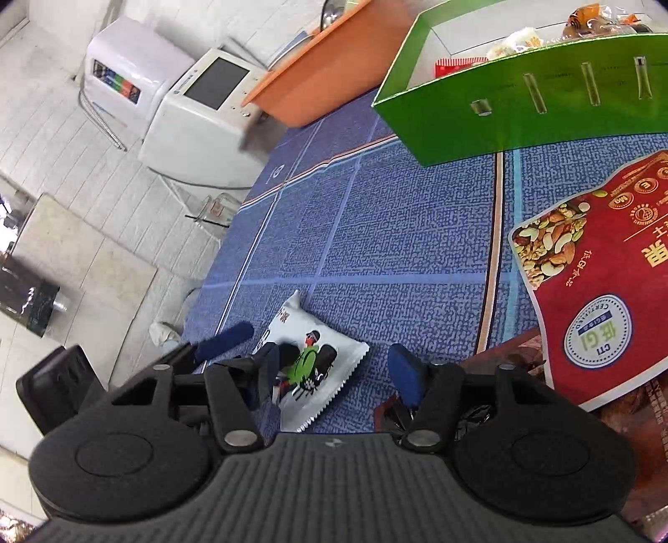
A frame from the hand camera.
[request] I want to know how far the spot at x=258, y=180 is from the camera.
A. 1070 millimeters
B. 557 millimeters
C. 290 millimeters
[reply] B.
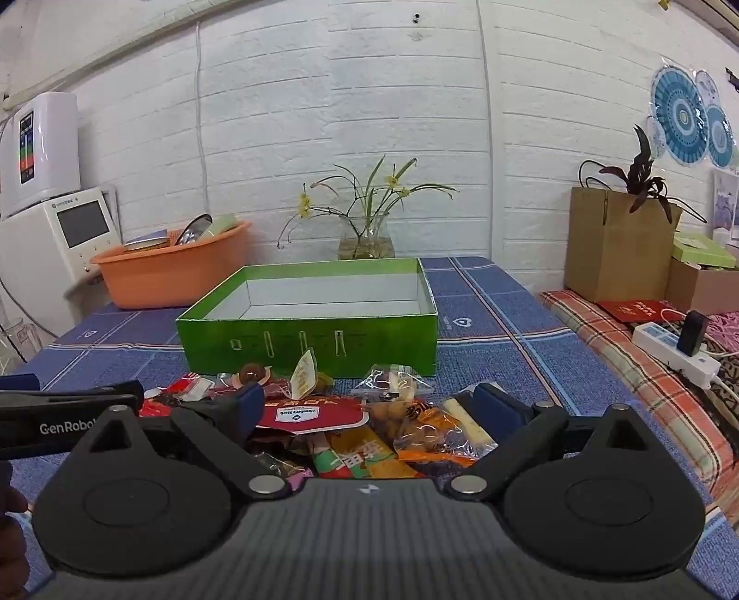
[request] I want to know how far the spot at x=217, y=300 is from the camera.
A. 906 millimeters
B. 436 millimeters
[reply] B.
